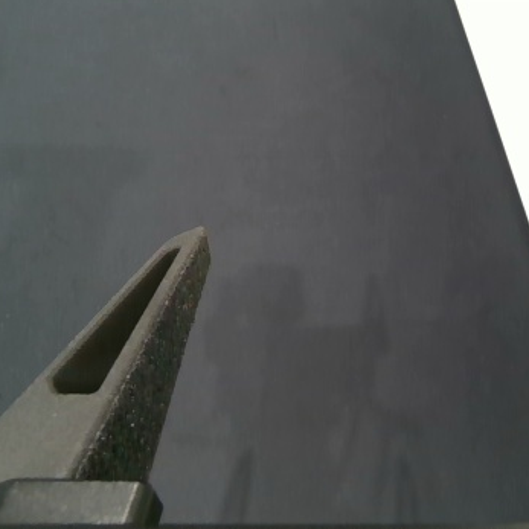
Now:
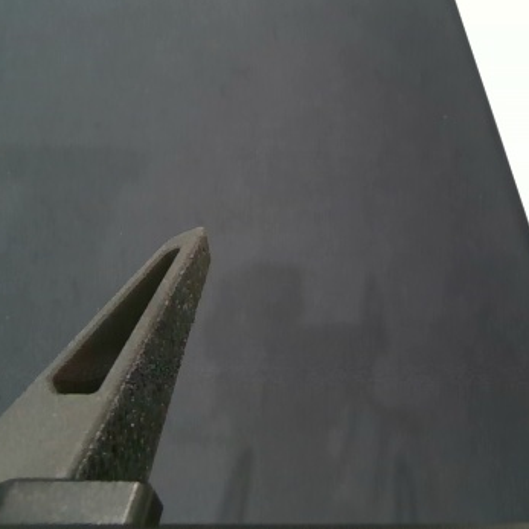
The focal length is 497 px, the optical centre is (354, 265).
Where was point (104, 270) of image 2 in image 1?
[104, 270]
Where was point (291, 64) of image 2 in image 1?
[292, 64]
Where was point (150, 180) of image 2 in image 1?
[150, 180]
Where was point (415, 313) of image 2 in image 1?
[416, 312]
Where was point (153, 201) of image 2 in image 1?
[153, 201]
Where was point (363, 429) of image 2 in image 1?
[364, 428]
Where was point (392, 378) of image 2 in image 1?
[393, 378]
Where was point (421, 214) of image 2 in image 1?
[422, 213]
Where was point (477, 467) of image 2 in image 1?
[478, 466]
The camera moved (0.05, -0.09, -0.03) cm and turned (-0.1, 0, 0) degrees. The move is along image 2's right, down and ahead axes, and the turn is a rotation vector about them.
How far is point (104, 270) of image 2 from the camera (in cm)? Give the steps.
Match in image 1: (104, 270)
Lens distortion: small
With the camera's turn undone = (104, 270) rotated by (0.1, 0, 0) degrees = (104, 269)
Parallax in y = 269 - 270 = -1 px, too small to triangulate
Depth ≈ 36.6 cm
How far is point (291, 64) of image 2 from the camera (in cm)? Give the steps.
Match in image 1: (292, 64)
Lens distortion: small
With the camera's turn undone = (292, 64) rotated by (0.1, 0, 0) degrees = (292, 63)
Parallax in x = 292 - 291 = 1 px, too small to triangulate
Depth ≈ 49.2 cm
